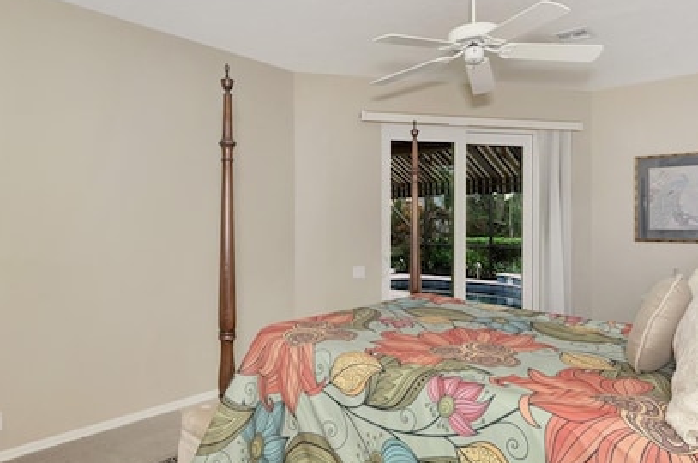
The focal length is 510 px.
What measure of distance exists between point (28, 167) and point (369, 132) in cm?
274

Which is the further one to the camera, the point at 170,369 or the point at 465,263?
the point at 465,263

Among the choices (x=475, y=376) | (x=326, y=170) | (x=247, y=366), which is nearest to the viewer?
(x=475, y=376)

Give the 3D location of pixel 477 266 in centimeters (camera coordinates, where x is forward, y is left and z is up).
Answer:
(506, -122, -33)

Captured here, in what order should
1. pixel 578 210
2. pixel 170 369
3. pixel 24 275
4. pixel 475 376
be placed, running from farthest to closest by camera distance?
pixel 578 210 > pixel 170 369 > pixel 24 275 > pixel 475 376

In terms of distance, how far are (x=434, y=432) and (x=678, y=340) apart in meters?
0.79

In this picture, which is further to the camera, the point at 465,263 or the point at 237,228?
the point at 465,263

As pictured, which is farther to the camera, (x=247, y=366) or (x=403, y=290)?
(x=403, y=290)

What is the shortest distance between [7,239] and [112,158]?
78 centimetres

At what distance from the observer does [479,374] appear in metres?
1.67

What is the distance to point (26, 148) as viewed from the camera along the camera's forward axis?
2795mm

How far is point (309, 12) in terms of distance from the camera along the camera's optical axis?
3141 mm

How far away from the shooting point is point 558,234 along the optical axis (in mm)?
5067

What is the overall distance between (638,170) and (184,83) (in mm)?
4142

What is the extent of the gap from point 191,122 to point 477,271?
3015mm

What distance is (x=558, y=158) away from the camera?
5.08 metres

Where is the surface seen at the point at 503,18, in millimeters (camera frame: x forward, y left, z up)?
(3226, -948, 1329)

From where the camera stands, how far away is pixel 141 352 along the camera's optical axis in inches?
133

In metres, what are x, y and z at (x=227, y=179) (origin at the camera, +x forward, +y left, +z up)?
(2.48, 0.61, 0.26)

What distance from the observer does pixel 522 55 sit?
99.4 inches

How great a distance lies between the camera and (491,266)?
5.10 metres

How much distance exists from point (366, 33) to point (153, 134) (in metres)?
1.61

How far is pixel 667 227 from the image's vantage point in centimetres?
485
